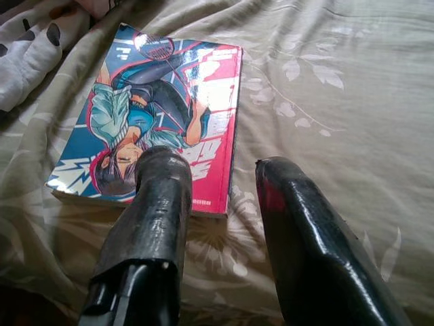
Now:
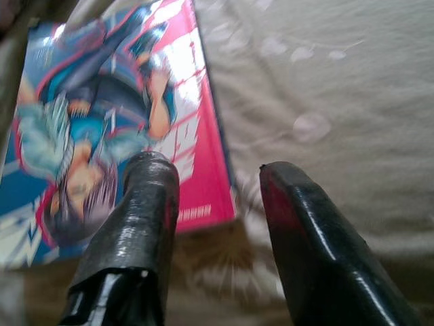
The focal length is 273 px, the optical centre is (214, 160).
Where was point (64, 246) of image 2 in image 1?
[104, 194]
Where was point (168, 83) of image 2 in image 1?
[207, 109]
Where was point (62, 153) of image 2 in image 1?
[119, 129]
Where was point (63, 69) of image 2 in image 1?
[134, 68]
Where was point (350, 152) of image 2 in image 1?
hidden
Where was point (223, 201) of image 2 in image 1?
[219, 201]
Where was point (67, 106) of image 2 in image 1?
[129, 97]
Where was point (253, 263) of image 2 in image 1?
[224, 247]
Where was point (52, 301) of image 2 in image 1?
[81, 227]
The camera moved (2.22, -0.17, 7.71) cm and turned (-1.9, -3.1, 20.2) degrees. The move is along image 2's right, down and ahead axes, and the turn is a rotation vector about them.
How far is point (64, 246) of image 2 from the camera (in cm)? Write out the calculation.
Same point in image 1: (104, 194)
Lens distortion: small
With the camera's turn undone = (104, 194) rotated by (1.9, 3.1, -20.2) degrees = (137, 217)
Parallax in x = 137 - 64 = 73 px
Pixels from centre = 137 - 214 = -77 px
Depth = (focal length * move right - pixels from centre * move ahead) / parallax = (273 * 2.22 - (-77) * 7.71) / 73 = (606.06 - (-593.67)) / 73 = 1199.73 / 73 = 16.4 cm
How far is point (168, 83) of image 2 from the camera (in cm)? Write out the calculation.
Same point in image 1: (207, 109)
Lens distortion: small
With the camera's turn undone = (207, 109) rotated by (1.9, 3.1, -20.2) degrees = (203, 103)
Parallax in x = 203 - 168 = 35 px
Pixels from centre = 203 - 214 = -11 px
Depth = (focal length * move right - pixels from centre * move ahead) / parallax = (273 * 2.22 - (-11) * 7.71) / 35 = (606.06 - (-84.81)) / 35 = 690.87 / 35 = 19.7 cm
